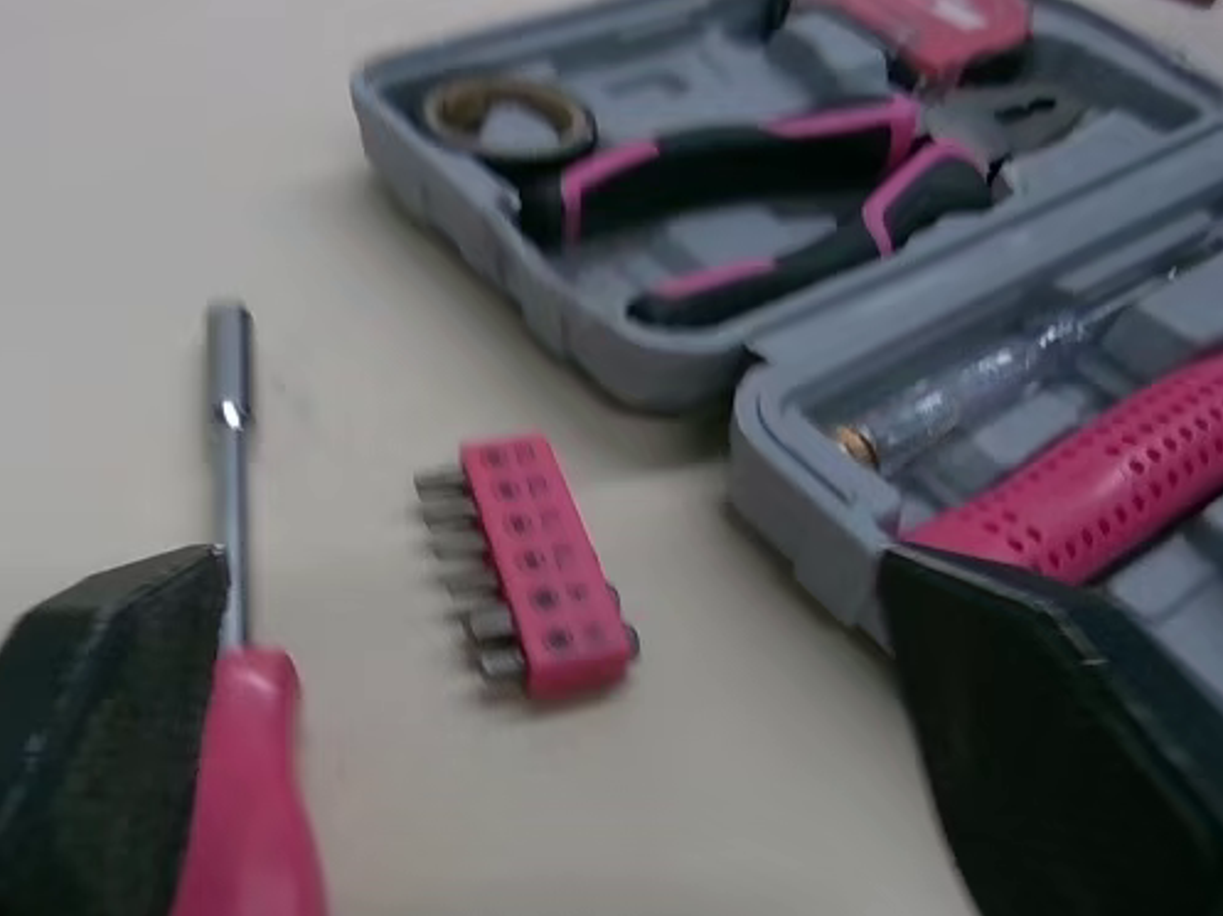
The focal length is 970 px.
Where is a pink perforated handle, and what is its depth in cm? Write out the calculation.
Pixel: (1108, 488)
Endpoints: (1087, 425), (1155, 534)
Apparent span = sqrt((1155 - 1087)^2 + (534 - 425)^2) = 128 px
Real span ≈ 2.4 cm
Depth = focal length * real span / apparent span = 970 * 2.4 / 128 = 18.2 cm
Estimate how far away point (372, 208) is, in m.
0.239
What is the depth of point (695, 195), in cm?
23.3
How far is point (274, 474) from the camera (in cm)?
18.2
